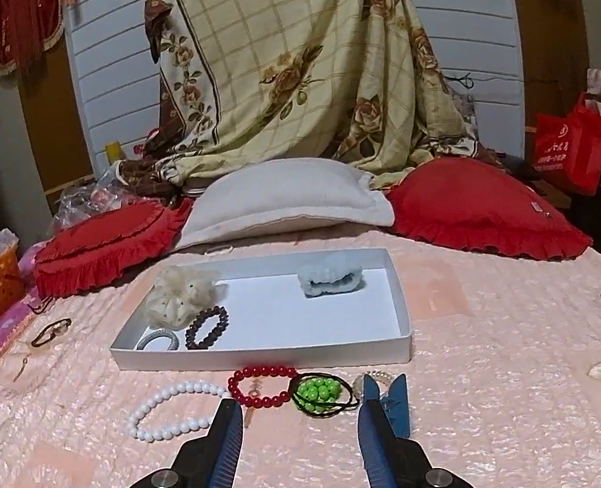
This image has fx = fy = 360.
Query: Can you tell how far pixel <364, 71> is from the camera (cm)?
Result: 103.7 centimeters
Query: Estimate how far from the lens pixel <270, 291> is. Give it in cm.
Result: 49.3 centimeters
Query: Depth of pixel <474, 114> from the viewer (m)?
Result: 1.185 meters
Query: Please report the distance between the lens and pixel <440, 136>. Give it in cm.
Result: 110.7 centimeters
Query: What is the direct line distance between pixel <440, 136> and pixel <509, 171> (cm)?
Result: 30.9 centimeters
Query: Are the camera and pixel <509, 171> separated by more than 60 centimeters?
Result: yes
